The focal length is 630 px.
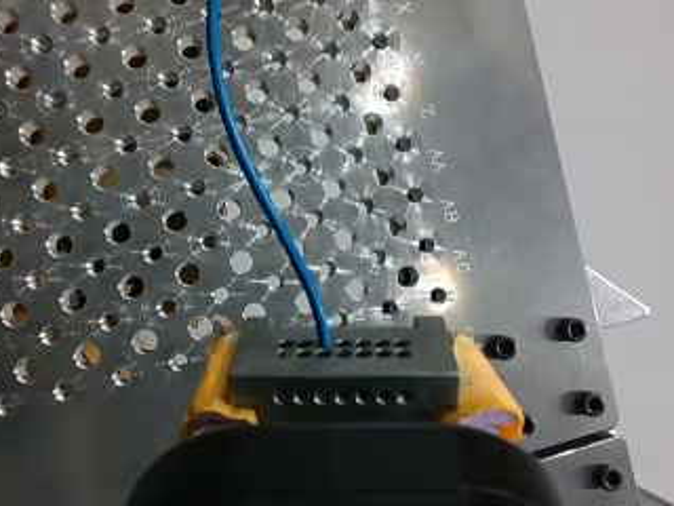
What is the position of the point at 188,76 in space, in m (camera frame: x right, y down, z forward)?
(-0.054, -0.064, 0.234)

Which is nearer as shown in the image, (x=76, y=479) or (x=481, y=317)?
(x=76, y=479)

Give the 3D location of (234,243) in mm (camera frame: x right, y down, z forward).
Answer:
(-38, -3, 234)

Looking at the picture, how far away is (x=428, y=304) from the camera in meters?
0.24

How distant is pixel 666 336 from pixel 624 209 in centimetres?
5.9

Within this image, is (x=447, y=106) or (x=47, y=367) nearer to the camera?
(x=47, y=367)

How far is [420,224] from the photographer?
0.25 m

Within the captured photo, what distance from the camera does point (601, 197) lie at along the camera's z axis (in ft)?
0.90

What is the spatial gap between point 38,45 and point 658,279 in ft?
0.87

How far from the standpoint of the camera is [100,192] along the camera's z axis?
0.23 meters

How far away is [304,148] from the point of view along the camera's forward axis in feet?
0.79

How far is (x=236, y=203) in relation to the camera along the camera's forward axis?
0.24 m

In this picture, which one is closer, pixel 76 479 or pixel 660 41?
pixel 76 479

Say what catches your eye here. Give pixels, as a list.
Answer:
- black connector (346, 359)
- cable (260, 190)

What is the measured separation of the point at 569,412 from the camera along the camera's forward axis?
0.25 metres

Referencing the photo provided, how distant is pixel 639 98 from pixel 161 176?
0.20 metres

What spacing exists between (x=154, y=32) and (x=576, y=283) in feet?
0.62

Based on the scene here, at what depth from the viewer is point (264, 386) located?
0.11 m
